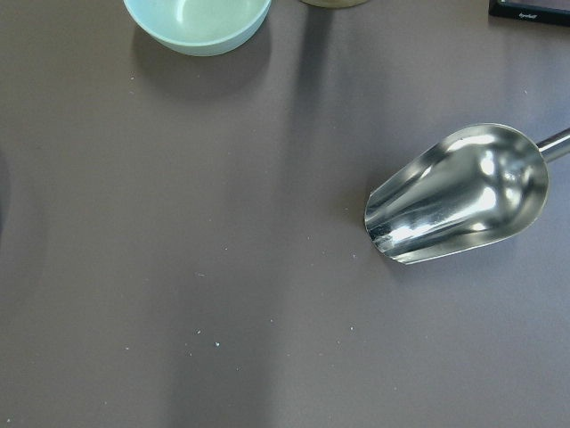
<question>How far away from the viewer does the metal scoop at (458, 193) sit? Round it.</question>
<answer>14 inches</answer>
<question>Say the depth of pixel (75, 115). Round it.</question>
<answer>15 inches</answer>
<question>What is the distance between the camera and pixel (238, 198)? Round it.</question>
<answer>15 inches</answer>
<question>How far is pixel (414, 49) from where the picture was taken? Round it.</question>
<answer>15 inches</answer>
